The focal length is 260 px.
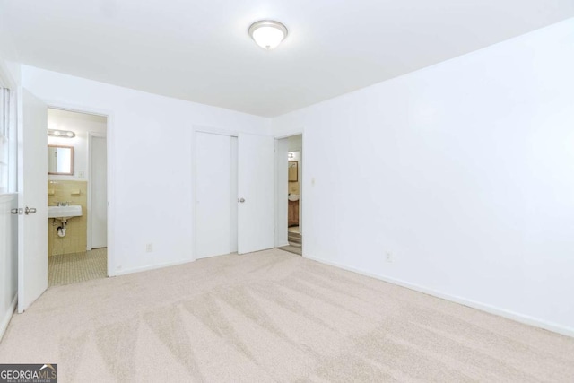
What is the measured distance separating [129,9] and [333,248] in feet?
10.7

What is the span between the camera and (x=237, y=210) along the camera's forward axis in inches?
171

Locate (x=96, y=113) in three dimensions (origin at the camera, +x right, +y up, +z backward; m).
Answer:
(-2.24, 0.92, -3.09)

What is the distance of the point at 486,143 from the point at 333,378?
7.49ft

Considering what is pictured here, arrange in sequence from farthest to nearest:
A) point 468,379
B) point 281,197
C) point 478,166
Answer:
1. point 281,197
2. point 478,166
3. point 468,379

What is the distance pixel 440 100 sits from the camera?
8.56 ft

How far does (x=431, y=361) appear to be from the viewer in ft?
5.47

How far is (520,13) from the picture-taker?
1.88m

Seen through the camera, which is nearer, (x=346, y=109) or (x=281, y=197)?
(x=346, y=109)

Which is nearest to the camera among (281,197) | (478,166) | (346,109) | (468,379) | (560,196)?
(468,379)

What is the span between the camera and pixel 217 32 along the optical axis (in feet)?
6.85

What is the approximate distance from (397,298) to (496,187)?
4.45ft

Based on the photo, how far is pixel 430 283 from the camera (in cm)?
270

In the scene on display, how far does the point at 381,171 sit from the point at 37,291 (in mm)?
3780

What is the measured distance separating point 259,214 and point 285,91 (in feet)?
6.85

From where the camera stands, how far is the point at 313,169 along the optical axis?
12.9 feet

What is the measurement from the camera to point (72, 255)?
13.9 feet

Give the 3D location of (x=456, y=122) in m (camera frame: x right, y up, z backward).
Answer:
(1.62, 0.66, -2.50)

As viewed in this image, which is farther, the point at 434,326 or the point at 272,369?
the point at 434,326

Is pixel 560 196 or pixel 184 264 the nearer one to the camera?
pixel 560 196

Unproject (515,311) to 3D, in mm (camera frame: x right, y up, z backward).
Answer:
(1913, -1007, -2199)

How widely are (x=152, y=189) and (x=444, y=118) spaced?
350 centimetres

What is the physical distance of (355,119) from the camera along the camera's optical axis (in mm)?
3371
